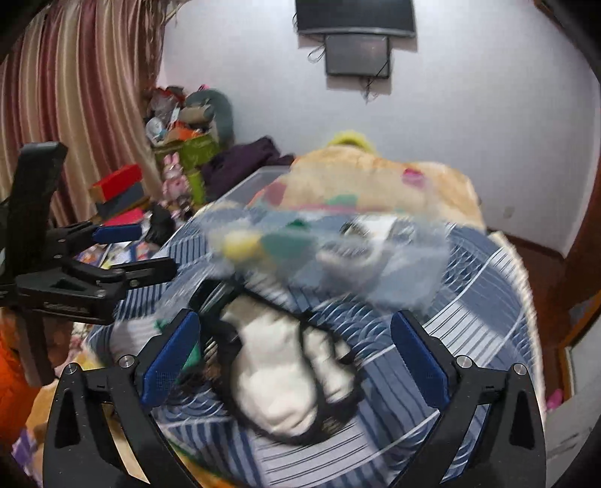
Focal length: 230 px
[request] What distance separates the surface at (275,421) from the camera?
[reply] 11.5 cm or so.
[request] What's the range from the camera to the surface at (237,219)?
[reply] Estimated at 31.7 cm.
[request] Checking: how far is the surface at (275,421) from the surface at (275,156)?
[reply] The distance is about 80.8 cm.
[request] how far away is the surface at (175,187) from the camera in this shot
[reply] Its depth is about 100.4 cm.
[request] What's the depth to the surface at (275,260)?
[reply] Roughly 22.9 cm from the viewpoint.
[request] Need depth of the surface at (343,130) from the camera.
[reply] About 138.6 cm.
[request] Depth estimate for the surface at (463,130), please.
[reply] The depth is 103.2 cm.
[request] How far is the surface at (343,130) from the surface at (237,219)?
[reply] Best guess: 136.9 cm.
